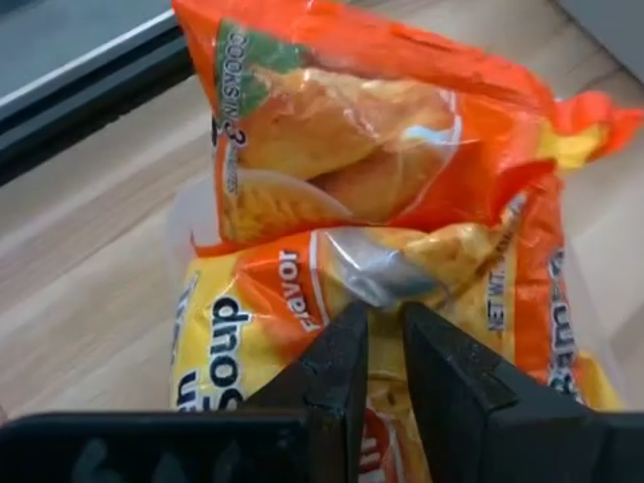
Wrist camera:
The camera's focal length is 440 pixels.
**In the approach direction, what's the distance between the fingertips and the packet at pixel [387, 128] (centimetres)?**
Roughly 0.7 centimetres.

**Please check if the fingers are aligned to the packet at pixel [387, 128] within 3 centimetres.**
No.

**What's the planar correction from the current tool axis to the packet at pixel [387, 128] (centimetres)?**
Left by 0.1 centimetres, up by 4.7 centimetres.

